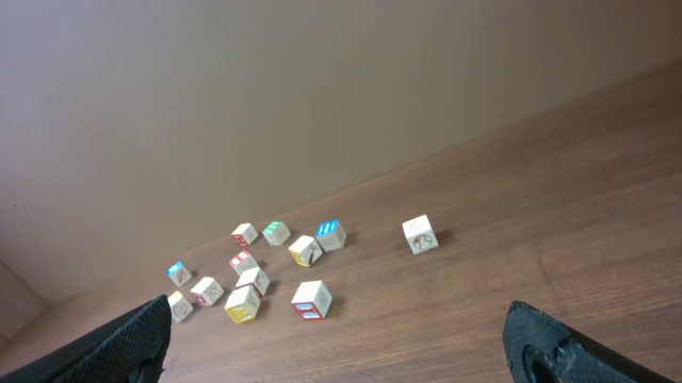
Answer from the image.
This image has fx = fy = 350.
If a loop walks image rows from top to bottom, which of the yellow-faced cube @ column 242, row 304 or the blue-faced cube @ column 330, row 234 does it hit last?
The yellow-faced cube
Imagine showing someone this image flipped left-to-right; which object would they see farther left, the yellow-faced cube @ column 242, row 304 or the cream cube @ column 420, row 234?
The cream cube
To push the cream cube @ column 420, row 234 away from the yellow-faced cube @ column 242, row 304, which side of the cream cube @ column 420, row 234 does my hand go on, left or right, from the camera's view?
Left
